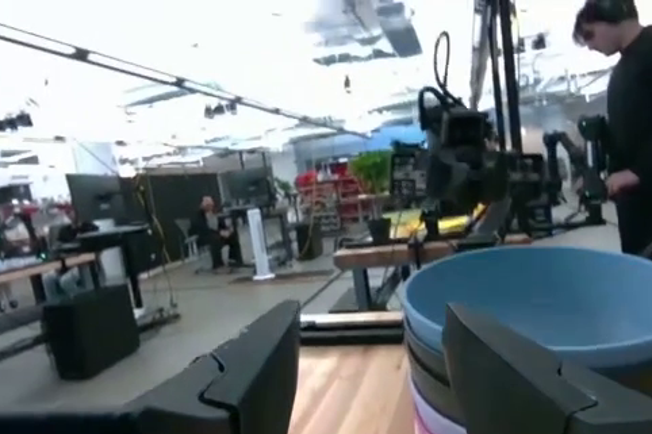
Q1. Please say if the blue bowl near [602, 304] is on the left or right of the tool. Answer in JSON.
A1. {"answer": "right"}

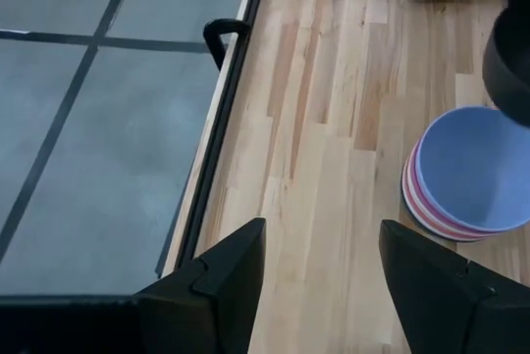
Q2. Please say if the blue bowl near [484, 168] is on the left or right of the tool. Answer in JSON.
A2. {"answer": "right"}

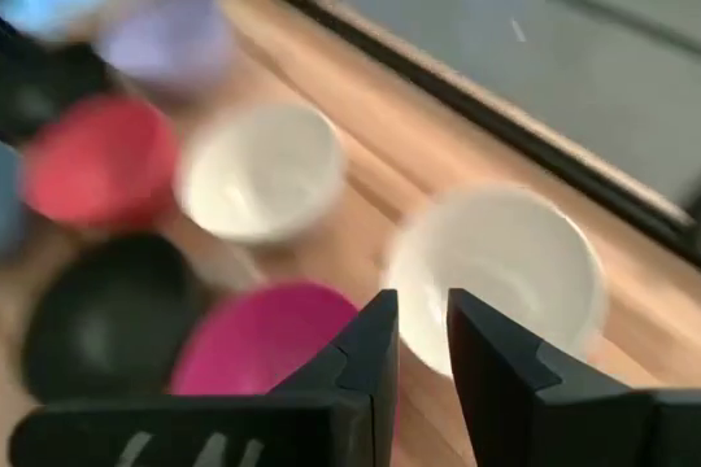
Q3. Please say if the magenta bowl near [265, 331] is on the left or right of the tool. Answer in JSON.
A3. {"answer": "left"}

